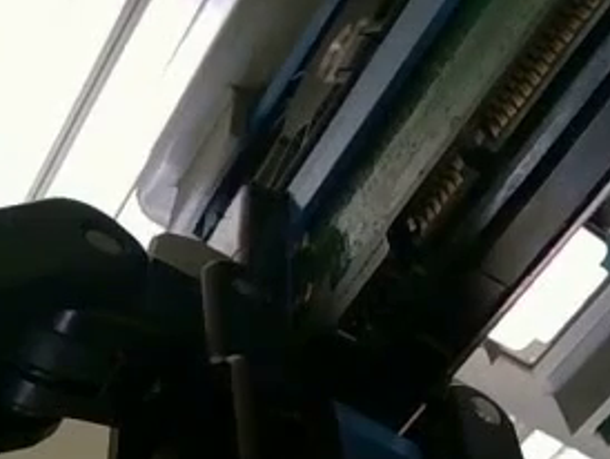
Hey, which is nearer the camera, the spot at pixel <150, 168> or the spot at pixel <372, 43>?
the spot at pixel <372, 43>
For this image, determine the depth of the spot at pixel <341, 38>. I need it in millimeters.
~179mm
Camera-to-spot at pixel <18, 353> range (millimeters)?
~94mm
